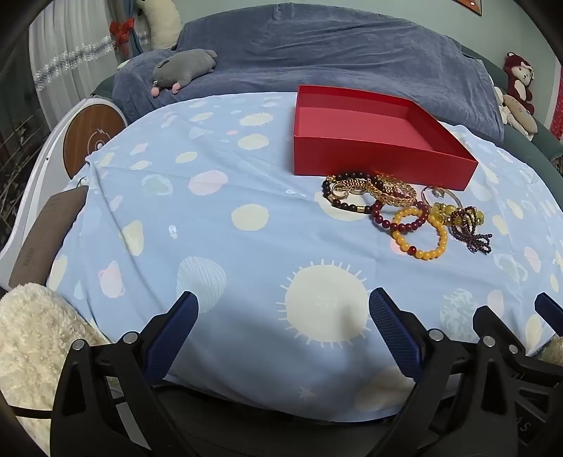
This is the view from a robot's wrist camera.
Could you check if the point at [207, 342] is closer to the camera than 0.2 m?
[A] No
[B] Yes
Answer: B
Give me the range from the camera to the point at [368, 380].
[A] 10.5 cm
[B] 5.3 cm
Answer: A
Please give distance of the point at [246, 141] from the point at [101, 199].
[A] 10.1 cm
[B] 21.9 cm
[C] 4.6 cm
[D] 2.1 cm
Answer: B
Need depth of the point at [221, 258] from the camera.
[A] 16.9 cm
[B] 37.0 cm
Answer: A
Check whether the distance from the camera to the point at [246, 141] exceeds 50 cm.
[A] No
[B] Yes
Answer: A
